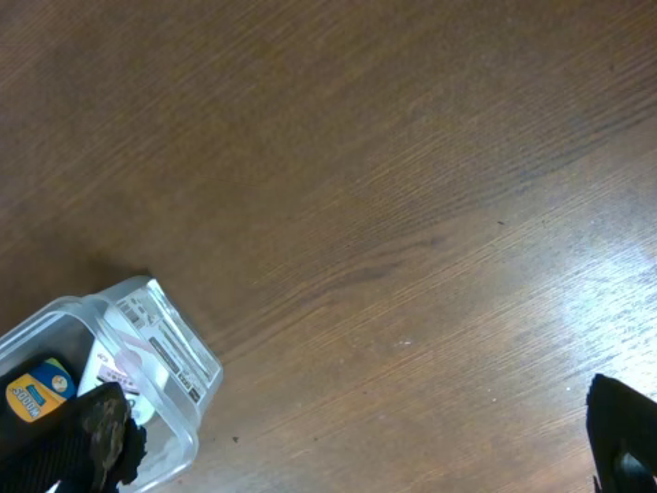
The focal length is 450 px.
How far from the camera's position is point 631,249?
32.2 cm

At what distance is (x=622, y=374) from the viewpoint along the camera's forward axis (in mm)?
345

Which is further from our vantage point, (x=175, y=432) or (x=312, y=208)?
(x=312, y=208)

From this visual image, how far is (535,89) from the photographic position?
0.999 feet

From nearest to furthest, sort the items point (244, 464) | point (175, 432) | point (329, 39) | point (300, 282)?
point (175, 432) → point (329, 39) → point (300, 282) → point (244, 464)

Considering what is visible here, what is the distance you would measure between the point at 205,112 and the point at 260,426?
264mm

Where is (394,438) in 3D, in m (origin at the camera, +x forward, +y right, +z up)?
(0.378, 0.057, -0.165)

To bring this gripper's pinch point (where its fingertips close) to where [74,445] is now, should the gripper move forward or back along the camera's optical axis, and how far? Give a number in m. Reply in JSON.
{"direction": "back", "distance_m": 0.020}

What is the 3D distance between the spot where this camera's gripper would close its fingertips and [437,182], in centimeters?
25.7

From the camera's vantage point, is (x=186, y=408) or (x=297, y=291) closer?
(x=186, y=408)

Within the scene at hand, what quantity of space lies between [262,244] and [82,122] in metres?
0.165

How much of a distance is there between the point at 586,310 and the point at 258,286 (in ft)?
0.845

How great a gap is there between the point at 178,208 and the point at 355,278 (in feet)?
0.488

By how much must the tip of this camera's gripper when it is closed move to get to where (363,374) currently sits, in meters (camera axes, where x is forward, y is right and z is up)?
(0.272, 0.027, -0.071)

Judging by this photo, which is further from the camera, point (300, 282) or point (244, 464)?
point (244, 464)

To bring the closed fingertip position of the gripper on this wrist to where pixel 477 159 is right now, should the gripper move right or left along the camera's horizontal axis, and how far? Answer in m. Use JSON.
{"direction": "right", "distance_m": 0.106}

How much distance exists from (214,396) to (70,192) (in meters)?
0.205

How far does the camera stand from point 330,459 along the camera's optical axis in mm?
389

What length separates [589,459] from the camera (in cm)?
8.5

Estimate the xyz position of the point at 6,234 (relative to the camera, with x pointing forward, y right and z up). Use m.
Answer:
(0.370, -0.265, 0.010)

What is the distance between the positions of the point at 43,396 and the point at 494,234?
36.9 cm

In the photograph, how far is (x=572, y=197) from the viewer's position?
318 mm

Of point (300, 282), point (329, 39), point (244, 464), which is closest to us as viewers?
point (329, 39)

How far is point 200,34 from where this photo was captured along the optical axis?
320 millimetres

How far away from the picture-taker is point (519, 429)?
365 millimetres

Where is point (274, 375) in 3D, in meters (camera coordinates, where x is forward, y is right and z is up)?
(0.375, -0.045, -0.109)

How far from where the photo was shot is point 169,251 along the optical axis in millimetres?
359
